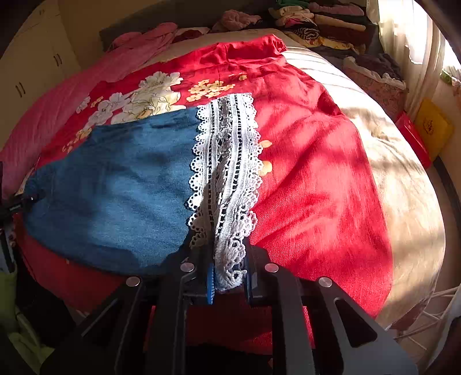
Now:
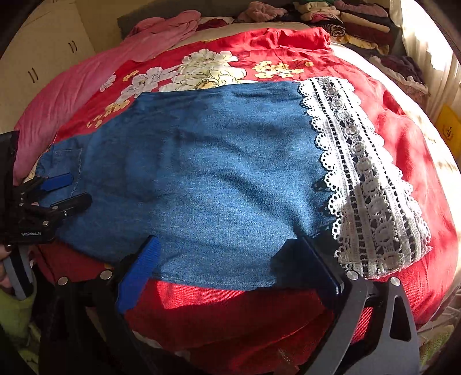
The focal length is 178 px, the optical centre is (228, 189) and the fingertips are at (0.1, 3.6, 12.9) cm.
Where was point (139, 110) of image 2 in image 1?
[93, 141]
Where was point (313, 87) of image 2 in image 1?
[212, 109]
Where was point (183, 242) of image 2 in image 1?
[97, 242]
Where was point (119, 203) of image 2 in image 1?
[71, 216]
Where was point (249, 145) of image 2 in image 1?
[144, 172]
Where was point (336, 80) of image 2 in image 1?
[233, 97]
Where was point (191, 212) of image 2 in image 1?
[104, 223]
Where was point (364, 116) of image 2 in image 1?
[248, 129]
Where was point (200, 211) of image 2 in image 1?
[108, 223]
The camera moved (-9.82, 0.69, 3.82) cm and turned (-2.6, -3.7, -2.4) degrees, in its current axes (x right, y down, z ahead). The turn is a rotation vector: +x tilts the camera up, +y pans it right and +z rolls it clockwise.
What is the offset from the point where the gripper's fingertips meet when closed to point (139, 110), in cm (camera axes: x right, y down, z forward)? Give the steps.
Same point in image 1: (93, 141)
Lens distortion: too large to triangulate
Estimated depth ≈ 21.9 cm
Right of the camera ≈ -13.2 cm
Down from the camera ≈ -11.8 cm
Offset = (right, down, depth) - fingertips = (-13.2, -11.8, 21.9) - (0.1, 3.6, 12.9) = (-13.3, -15.4, 9.0) cm
If I closed now, would that point be between the fingertips? no
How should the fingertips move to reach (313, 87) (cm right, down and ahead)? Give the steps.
Same point in image 1: (212, 109)
Lens distortion: too large to triangulate
Estimated depth ≈ 15.7 cm
Right of the camera ≈ 9.5 cm
Down from the camera ≈ -11.5 cm
Offset = (right, down, depth) - fingertips = (9.5, -11.5, 15.7) - (0.1, 3.6, 12.9) = (9.4, -15.1, 2.8) cm
If I closed now, would that point be between the fingertips? no
